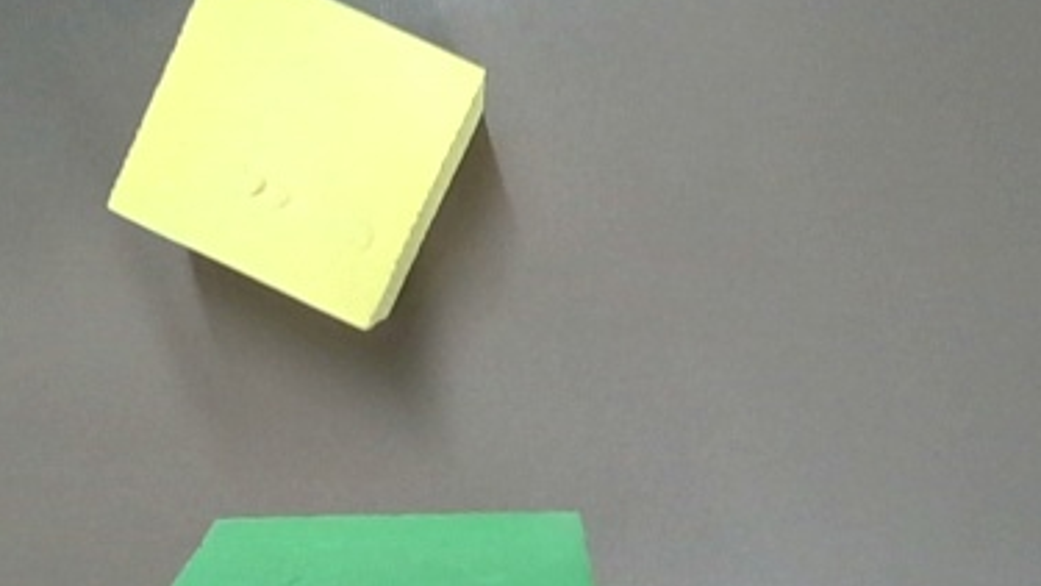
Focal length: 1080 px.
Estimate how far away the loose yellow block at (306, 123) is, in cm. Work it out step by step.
Actual size ≈ 6.0 cm
Opposite edges: (238, 271), (358, 12)
Size in pixels = sqrt((358 - 238)^2 + (271 - 12)^2) = 285 px
Distance from the camera = focal length * actual size / size in pixels = 1080 * 6.0 / 285 = 22.7 cm
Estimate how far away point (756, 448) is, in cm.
29.2
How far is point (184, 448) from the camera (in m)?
0.297
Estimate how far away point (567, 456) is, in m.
0.294
